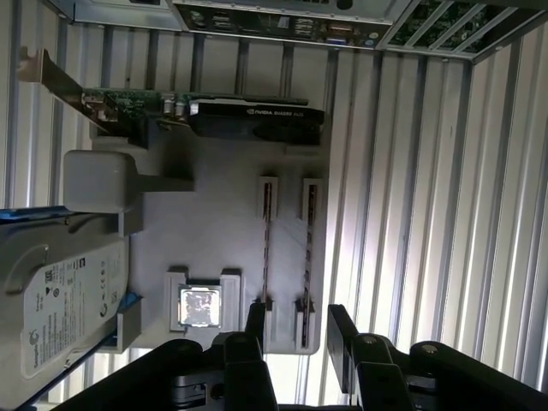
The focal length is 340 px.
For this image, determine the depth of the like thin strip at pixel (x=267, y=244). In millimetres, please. 291mm.
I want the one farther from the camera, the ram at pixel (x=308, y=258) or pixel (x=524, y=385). The ram at pixel (x=308, y=258).
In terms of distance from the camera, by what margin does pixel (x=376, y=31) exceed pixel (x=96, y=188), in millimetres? 93mm.
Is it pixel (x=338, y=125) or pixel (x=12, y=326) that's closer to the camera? Pixel (x=12, y=326).
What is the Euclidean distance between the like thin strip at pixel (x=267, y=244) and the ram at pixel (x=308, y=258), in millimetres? 38mm.
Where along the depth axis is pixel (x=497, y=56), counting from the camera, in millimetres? 292mm.
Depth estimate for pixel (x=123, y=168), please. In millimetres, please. 157mm.
